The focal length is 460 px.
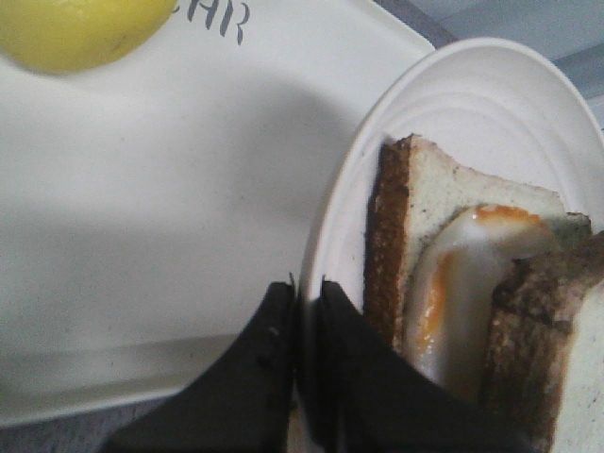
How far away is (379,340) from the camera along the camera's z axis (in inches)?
3.56

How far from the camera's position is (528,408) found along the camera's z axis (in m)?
0.136

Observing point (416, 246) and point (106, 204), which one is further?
point (106, 204)

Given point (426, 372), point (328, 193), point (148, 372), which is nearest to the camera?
point (328, 193)

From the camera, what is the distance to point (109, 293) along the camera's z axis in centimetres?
19.2

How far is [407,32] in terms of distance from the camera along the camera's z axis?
41.2 centimetres

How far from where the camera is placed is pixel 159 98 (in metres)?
0.229

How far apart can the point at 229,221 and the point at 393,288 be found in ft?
0.390

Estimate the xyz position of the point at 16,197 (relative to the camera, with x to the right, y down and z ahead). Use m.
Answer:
(-0.107, -0.003, 0.175)

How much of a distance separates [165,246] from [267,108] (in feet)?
0.365

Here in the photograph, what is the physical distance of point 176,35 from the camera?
243mm

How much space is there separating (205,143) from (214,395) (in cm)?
18.7

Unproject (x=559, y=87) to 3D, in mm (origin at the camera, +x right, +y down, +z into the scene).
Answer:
(105, -48, 191)

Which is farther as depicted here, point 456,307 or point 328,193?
point 456,307

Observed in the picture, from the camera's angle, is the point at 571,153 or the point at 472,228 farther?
the point at 571,153

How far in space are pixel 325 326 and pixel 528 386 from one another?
7.7 centimetres

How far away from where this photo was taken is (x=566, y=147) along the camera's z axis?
212mm

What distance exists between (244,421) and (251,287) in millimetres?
186

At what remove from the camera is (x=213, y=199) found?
239mm

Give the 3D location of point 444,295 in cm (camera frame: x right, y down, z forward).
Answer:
(4.5, 2.9, 14.8)

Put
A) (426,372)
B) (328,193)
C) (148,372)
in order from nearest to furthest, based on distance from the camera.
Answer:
(328,193)
(426,372)
(148,372)

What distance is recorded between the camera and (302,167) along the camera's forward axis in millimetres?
293

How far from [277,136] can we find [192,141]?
62mm
